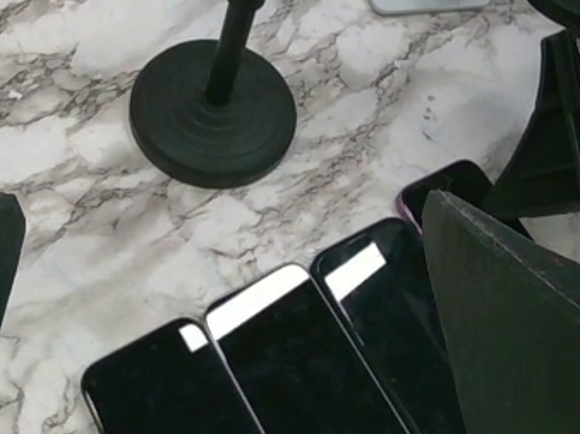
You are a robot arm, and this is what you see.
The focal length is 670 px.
Project the fingertip-to-phone stand near (210, 105) vector onto the approach axis: how long is it?
Answer: ~8.3 inches.
what sideways move puts the gripper in line with the phone stand near (210, 105)?
Answer: Left 0.8 inches.
